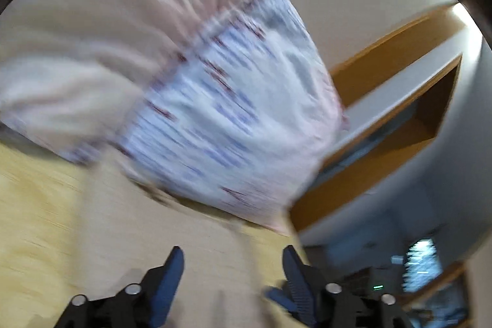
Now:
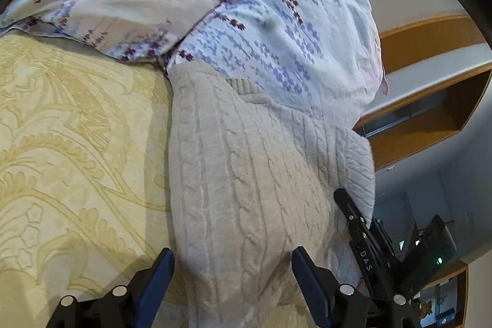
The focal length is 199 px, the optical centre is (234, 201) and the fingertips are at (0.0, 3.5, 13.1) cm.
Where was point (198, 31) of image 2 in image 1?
[136, 127]
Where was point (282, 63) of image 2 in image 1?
[218, 144]
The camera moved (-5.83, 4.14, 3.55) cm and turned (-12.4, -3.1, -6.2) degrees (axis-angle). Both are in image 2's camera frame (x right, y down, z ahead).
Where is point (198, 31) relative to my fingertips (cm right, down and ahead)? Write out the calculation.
Match in image 1: (136, 127)
Lens distortion: too large to triangulate
Estimated depth ≈ 16.2 cm
Right of the camera ≈ -4.0 cm
Down from the camera ≈ -19.3 cm
From the fingertips = (right, down, depth) - fingertips = (-4.0, -19.3, 16.2) - (0.0, 3.5, 13.1) = (-4.0, -22.8, 3.1) cm
Between the fingers? no
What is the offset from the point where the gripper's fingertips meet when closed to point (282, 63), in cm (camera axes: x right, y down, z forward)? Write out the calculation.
Match in image 1: (218, 144)
Lens distortion: too large to triangulate
Estimated depth ≈ 20.1 cm
Right of the camera ≈ 6.1 cm
Down from the camera ≈ -17.3 cm
From the fingertips = (right, down, depth) - fingertips = (6.1, -17.3, 20.1) - (0.0, 3.5, 13.1) = (6.1, -20.8, 7.0) cm
Between the fingers? no
